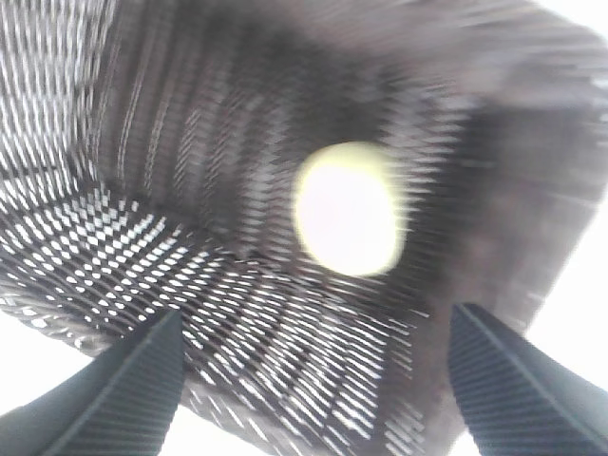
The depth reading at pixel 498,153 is 9.5 in.
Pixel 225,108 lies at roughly 10.6 in from the camera.
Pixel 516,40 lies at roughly 9.0 in from the camera.
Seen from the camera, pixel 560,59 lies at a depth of 8.9 in.
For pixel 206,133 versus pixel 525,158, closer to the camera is pixel 525,158.
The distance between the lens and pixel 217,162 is 11.0 in.
